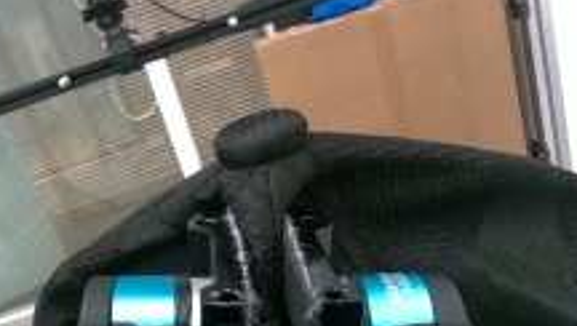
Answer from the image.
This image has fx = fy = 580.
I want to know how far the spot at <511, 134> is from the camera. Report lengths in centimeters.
Roughly 215.3 cm from the viewpoint.
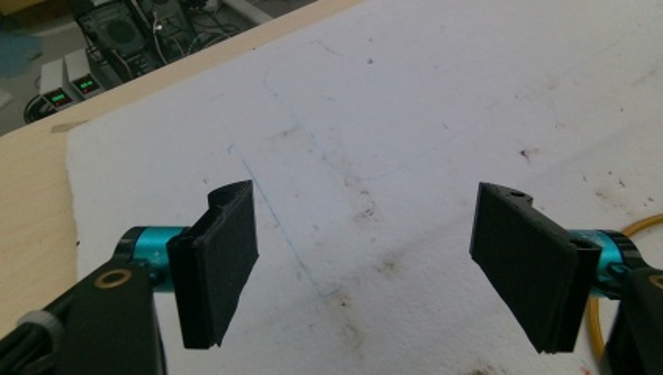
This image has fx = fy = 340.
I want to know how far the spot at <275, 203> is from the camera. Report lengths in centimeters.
Roughly 23.7 cm from the viewpoint.
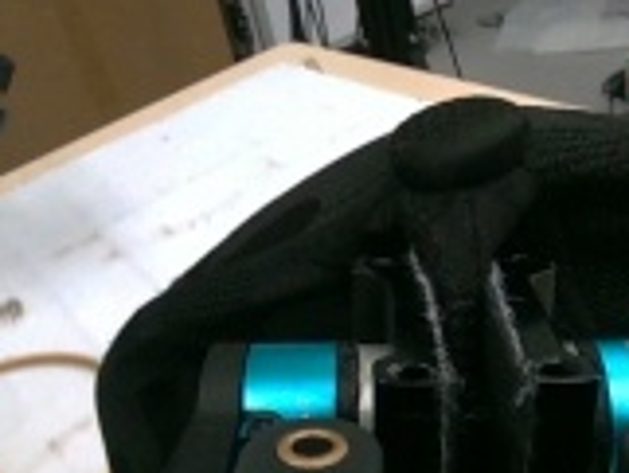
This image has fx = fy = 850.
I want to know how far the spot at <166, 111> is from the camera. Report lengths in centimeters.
Roughly 80.7 cm from the viewpoint.
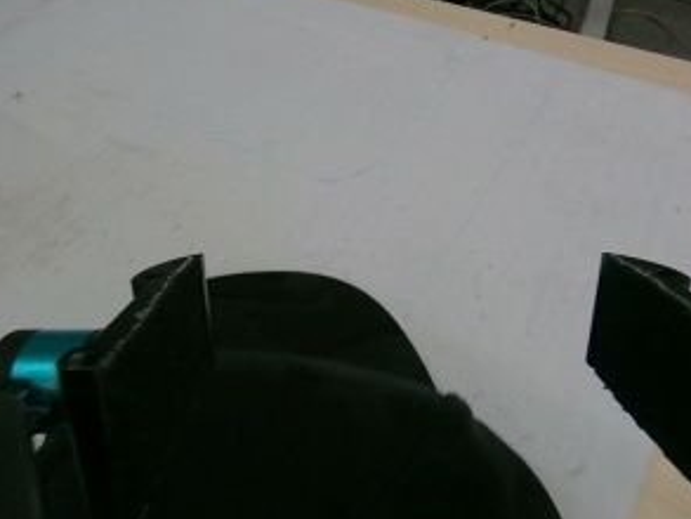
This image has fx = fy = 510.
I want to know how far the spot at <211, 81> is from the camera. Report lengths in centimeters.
Roughly 39.7 cm from the viewpoint.
